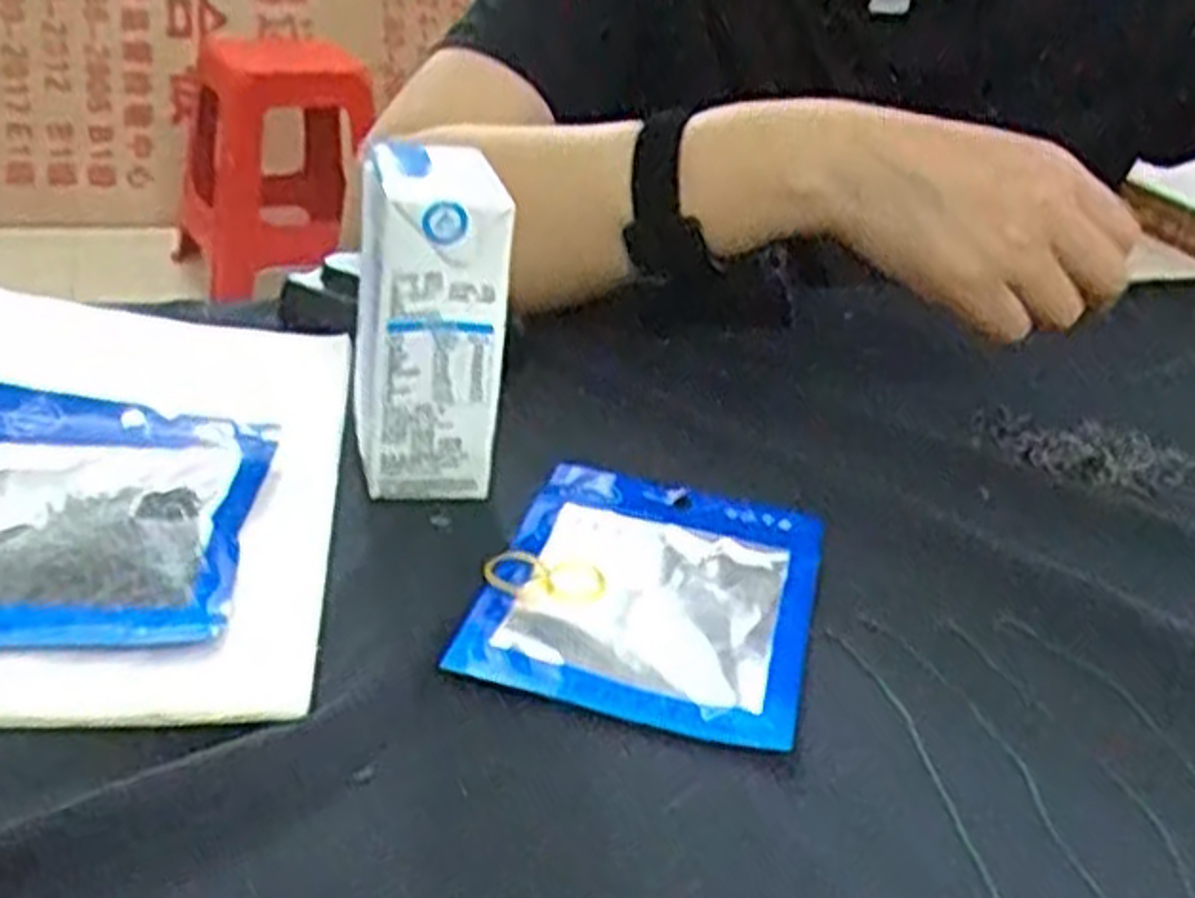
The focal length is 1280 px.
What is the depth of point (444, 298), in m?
0.409
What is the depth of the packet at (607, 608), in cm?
40.5
